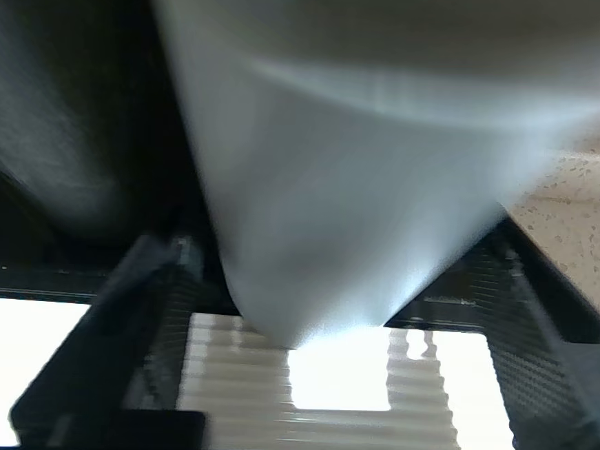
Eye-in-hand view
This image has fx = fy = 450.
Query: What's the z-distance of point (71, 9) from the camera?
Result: Approximately 3.2 inches.
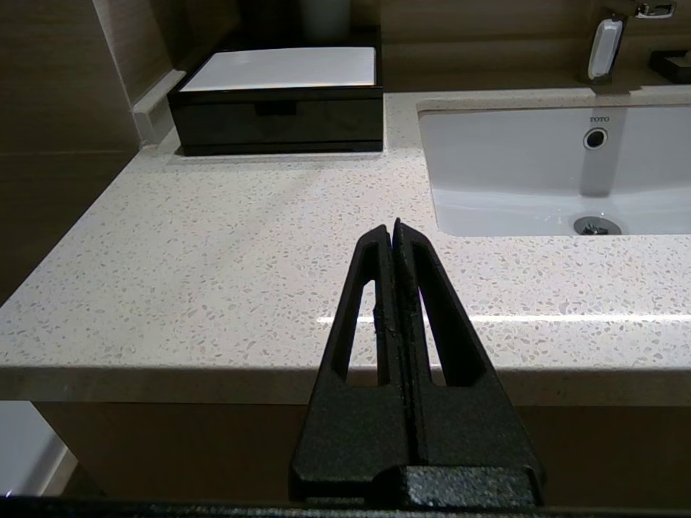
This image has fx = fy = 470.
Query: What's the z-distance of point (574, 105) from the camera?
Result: Approximately 23.3 inches.
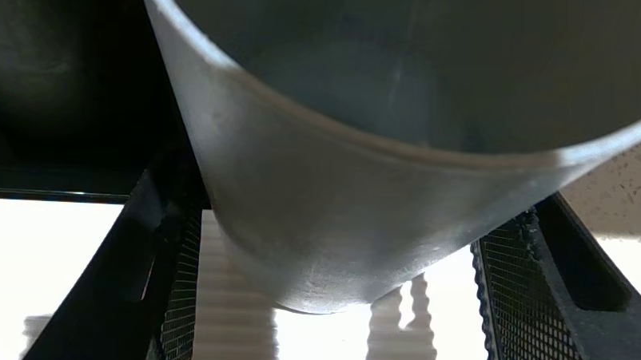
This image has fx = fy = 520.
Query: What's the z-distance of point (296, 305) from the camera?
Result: Approximately 5.7 inches.
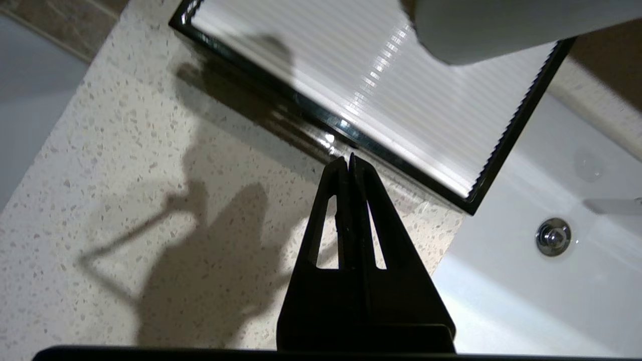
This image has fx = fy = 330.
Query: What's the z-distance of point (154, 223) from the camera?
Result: Approximately 9.6 inches.
